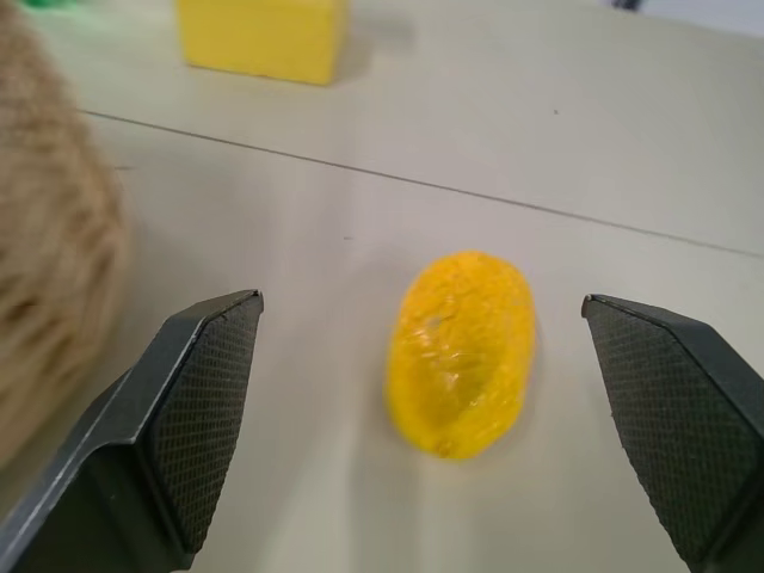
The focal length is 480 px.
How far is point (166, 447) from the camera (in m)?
0.060
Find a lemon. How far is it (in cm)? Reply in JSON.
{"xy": [463, 352], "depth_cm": 13.9}
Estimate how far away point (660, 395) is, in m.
0.075
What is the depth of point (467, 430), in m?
0.137
